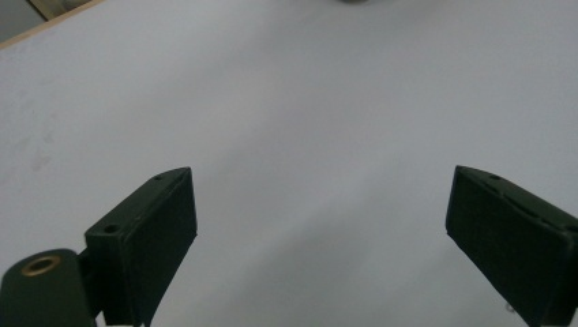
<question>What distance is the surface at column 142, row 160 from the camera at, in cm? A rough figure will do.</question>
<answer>Its depth is about 19cm.</answer>
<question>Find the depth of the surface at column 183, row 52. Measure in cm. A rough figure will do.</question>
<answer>Roughly 24cm.</answer>
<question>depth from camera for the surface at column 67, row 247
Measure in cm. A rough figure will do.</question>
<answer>Its depth is about 16cm.</answer>
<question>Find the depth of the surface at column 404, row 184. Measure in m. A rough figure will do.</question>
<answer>Its depth is about 0.15m.</answer>
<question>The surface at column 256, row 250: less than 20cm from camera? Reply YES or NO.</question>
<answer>YES</answer>
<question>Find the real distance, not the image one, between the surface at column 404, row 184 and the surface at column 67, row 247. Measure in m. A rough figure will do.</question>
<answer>I get 0.18m.</answer>
